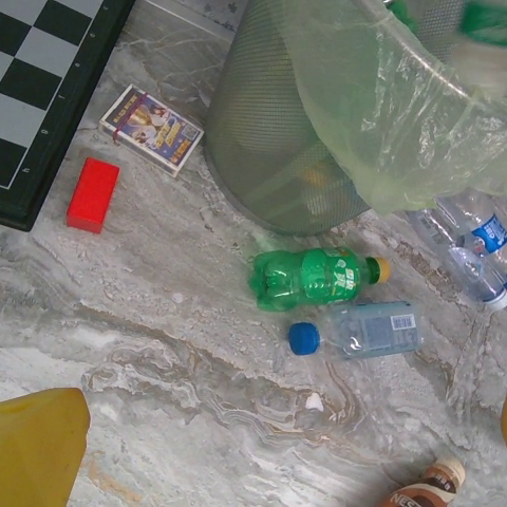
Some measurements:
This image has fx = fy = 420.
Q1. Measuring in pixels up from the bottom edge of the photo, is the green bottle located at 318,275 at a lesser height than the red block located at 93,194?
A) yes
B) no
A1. A

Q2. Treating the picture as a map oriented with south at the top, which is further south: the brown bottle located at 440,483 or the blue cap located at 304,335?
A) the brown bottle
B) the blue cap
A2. B

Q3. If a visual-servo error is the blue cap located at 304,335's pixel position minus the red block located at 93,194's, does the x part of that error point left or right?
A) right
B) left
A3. A

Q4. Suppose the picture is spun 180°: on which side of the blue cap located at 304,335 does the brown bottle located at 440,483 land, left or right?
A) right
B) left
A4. B

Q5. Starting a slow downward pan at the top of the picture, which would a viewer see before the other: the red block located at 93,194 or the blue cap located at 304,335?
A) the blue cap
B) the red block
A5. B

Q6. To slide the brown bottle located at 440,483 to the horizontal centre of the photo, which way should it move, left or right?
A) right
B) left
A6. B

